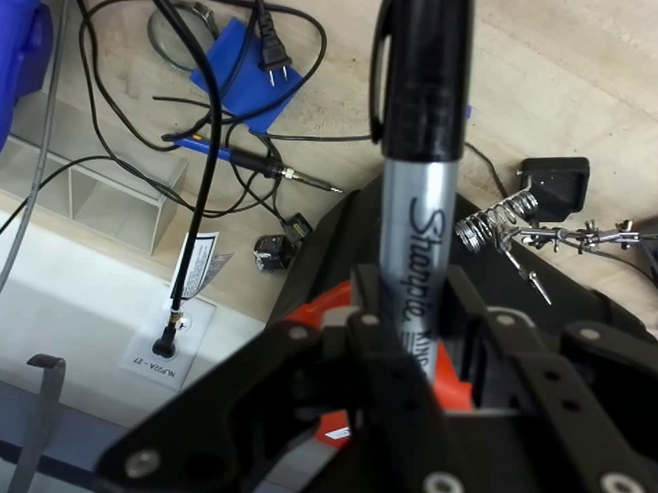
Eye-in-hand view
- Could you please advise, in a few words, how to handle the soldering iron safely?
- Hold the handle, avoid the metal tip
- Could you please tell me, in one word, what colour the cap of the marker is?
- Black
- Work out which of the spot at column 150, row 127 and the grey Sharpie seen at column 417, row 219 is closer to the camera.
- the grey Sharpie seen at column 417, row 219
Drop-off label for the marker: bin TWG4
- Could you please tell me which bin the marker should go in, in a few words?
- Bin TWG4
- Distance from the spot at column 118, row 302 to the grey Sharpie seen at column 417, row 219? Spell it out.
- fifty-four centimetres
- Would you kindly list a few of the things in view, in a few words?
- Marker, soldering iron, cables, plug, metal clips
